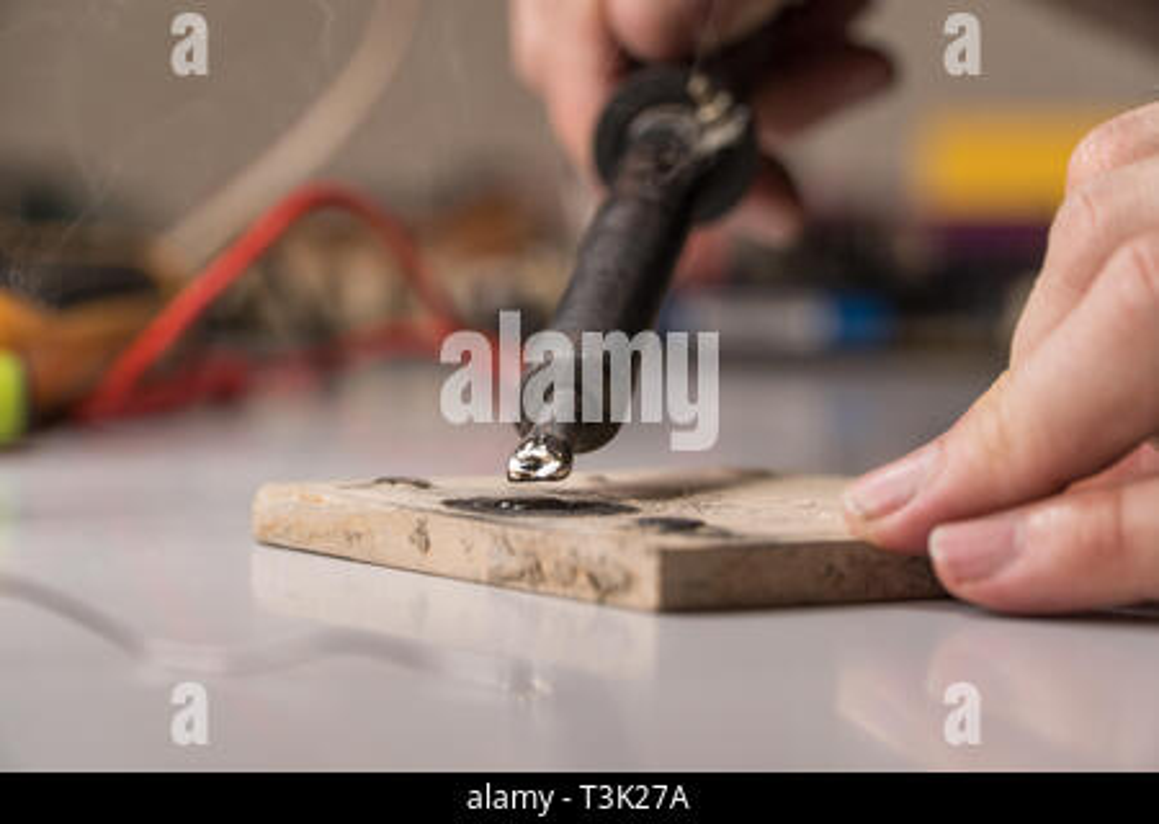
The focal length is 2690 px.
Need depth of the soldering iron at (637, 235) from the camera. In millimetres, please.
384 mm.
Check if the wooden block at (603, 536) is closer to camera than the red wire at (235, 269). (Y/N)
Y.
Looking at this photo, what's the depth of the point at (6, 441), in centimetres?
50.6 cm.
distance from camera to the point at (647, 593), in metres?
0.317 m.
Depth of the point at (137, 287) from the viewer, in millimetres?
586 mm.
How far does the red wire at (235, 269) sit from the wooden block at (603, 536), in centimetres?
23.7 cm.
